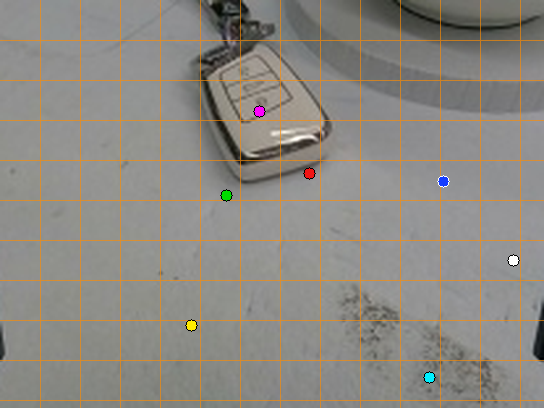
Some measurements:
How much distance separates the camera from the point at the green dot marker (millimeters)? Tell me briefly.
Around 208 millimeters.
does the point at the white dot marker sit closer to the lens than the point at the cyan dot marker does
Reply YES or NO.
NO
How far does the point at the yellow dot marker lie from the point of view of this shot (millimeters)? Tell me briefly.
I'd estimate 172 millimeters.
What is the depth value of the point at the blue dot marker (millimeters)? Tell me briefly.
The point at the blue dot marker sits about 216 millimeters away.
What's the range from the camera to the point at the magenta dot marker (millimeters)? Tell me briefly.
Maybe 216 millimeters.
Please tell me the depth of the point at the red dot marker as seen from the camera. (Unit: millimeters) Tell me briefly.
Looks like 217 millimeters.
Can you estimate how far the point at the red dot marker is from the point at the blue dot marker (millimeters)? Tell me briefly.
About 48 millimeters, straight-line.
